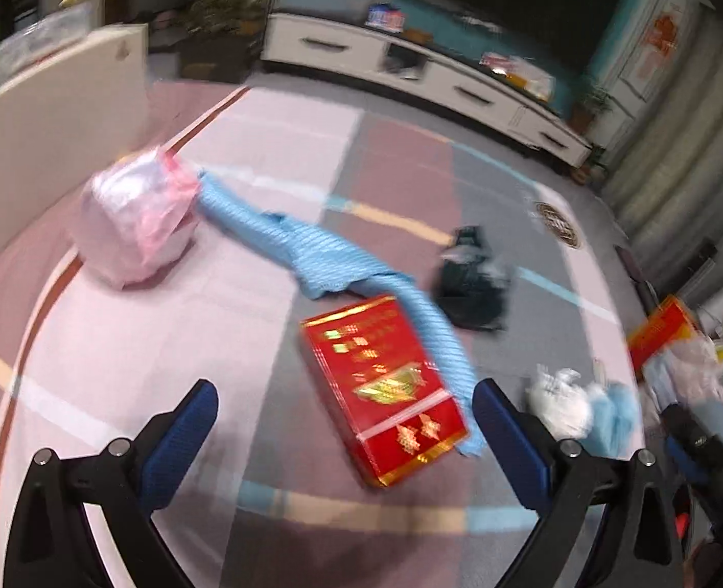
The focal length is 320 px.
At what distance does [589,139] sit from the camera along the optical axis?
5.525 feet

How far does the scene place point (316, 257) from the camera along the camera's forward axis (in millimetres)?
179

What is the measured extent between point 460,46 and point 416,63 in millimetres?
394

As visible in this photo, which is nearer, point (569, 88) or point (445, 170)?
point (445, 170)

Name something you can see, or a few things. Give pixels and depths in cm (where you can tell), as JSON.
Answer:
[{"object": "red box", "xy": [381, 387], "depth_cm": 14.1}, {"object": "white board", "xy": [45, 134]}, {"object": "blue cloth strip", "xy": [306, 244], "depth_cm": 18.0}, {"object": "pink plastic bag", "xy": [136, 219], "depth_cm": 12.3}, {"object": "black bag", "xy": [473, 283], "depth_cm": 17.8}]

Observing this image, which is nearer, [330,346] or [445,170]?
[330,346]

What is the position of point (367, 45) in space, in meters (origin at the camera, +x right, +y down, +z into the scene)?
(0.052, -1.269, 1.237)

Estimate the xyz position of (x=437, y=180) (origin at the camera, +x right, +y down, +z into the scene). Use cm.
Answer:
(8.0, -11.7, 30.3)

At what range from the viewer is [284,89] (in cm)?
127.1

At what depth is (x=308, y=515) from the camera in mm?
119

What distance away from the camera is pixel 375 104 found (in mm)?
1425

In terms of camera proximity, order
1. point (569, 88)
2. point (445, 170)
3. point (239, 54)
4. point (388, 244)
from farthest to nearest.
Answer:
point (569, 88) → point (239, 54) → point (445, 170) → point (388, 244)

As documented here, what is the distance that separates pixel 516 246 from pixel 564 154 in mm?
2013

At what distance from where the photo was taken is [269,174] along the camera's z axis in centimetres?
23.4

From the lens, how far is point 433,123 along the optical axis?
4.882 ft

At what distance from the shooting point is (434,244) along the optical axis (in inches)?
9.62

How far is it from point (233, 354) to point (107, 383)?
7.4 cm

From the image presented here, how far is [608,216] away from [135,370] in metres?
2.750
